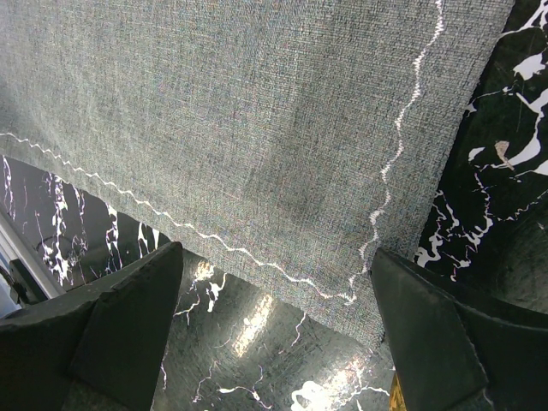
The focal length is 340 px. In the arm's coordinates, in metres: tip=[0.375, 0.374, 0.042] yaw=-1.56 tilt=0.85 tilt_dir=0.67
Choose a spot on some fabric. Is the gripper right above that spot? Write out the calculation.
Fabric: pixel (276, 133)
Going straight down, the gripper lands at: (306, 236)
Error right in the image: about -0.016 m
Error up in the image: about 0.051 m
Image right, in the arm's axes = (cos(yaw), sin(yaw)) = (cos(-1.56), sin(-1.56)) = (0.011, -1.000)
Image up, in the arm's axes = (-sin(yaw), cos(yaw)) = (1.000, 0.011)
Move = error right * image right + error up * image up = -0.016 * (0.011, -1.000) + 0.051 * (1.000, 0.011) = (0.051, 0.017) m
Goal = tip + move = (0.375, 0.374) + (0.051, 0.017) = (0.426, 0.391) m
Distance to move = sqrt(0.051^2 + 0.017^2) = 0.054 m
Lined up (within 0.02 m)? 0.054 >= 0.02, so no
